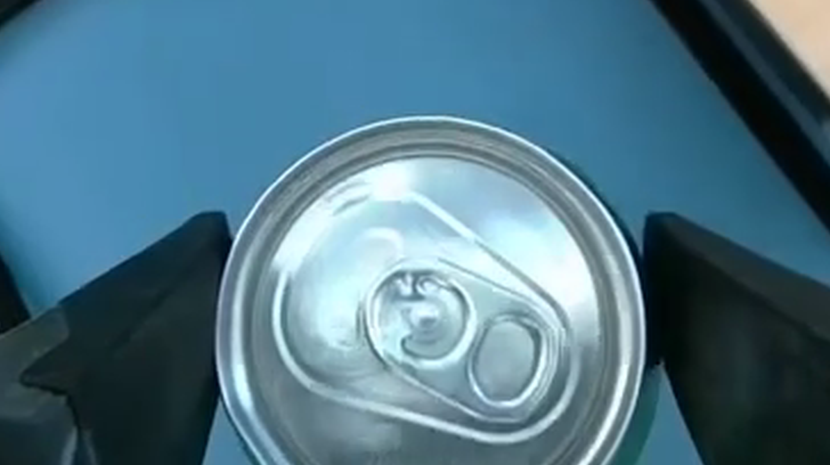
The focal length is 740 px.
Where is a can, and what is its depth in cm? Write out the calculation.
Position in the image: (434, 297)
Opposite edges: (220, 322), (644, 322)
Size in the image = 644 − 220 = 424 px
Physical size ≈ 5.2 cm
Depth = focal length × physical size / size in the image = 740 × 5.2 / 424 = 9.1 cm
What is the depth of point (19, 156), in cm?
18.7
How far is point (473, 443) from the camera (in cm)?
8.8
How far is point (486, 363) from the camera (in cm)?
9.0
